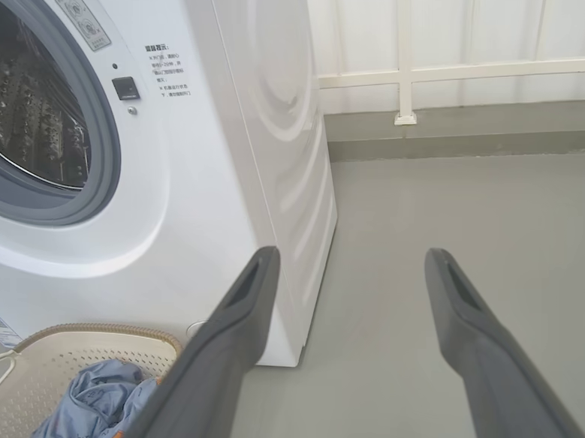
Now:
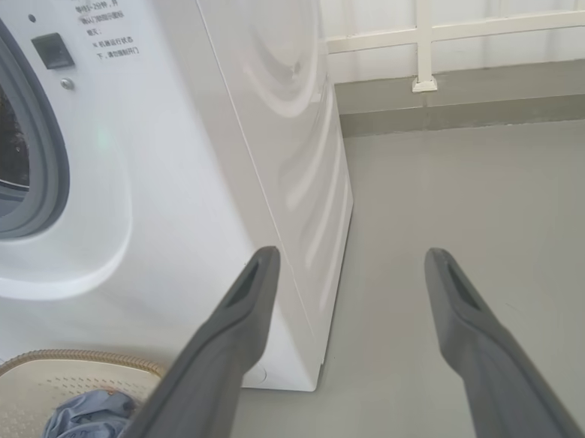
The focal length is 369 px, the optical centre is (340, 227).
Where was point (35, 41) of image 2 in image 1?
[114, 81]
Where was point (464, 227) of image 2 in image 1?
[431, 241]
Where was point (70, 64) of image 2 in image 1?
[136, 97]
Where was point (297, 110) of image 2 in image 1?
[292, 136]
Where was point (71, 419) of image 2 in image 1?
[91, 380]
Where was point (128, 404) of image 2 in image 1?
[138, 374]
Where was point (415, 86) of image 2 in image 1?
[397, 120]
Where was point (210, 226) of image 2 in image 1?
[225, 217]
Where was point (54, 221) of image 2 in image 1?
[97, 213]
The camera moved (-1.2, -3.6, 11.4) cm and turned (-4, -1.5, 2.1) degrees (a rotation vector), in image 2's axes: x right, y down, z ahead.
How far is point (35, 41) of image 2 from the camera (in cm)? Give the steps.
Match in image 1: (114, 81)
Lens distortion: too large to triangulate
Depth ≈ 24.4 cm
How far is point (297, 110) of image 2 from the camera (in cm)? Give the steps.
Match in image 1: (292, 136)
Lens distortion: small
Corrected for the turn = (292, 136) rotated by (4, 1.5, -2.1) degrees = (297, 110)
Shift in x = 297 - 297 = 0 px, too small to triangulate
Depth ≈ 44.6 cm
